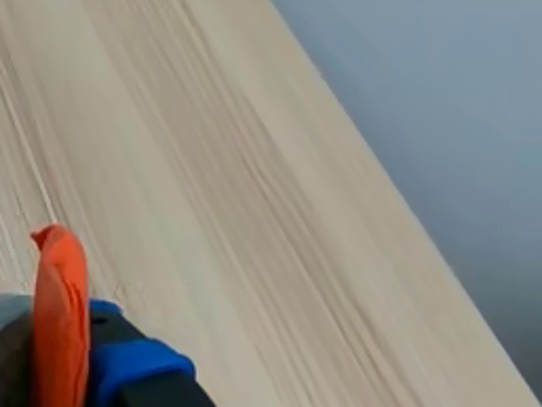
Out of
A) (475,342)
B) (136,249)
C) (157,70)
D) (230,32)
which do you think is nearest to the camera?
(136,249)

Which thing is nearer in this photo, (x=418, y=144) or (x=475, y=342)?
(x=475, y=342)

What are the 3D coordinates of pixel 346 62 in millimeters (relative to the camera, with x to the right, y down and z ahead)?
(60, -116, 732)

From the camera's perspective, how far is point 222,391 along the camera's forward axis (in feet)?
1.121

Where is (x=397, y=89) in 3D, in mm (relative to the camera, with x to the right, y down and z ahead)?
(103, -93, 738)

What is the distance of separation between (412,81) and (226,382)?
1.453 ft

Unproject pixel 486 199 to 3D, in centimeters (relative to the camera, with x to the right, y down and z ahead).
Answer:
(18.6, -0.1, 77.7)

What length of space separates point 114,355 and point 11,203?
0.274 metres

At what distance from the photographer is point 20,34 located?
44.2cm

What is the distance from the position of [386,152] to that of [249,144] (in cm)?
32.2

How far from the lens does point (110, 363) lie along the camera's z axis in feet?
0.331

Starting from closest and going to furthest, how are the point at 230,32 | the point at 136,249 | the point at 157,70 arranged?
the point at 136,249, the point at 157,70, the point at 230,32

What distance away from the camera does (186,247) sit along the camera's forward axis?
38.9 centimetres

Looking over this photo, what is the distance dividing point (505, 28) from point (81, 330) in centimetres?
63.9

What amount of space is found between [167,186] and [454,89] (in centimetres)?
38.0

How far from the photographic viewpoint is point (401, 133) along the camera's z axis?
2.488ft

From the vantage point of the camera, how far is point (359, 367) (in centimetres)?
38.8

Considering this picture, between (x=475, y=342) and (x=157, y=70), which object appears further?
(x=157, y=70)

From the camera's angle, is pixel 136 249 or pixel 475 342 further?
pixel 475 342

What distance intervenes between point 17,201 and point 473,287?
1.856ft

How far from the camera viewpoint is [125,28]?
1.609 feet

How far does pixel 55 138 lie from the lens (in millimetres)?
400

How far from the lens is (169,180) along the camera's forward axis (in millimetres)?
417
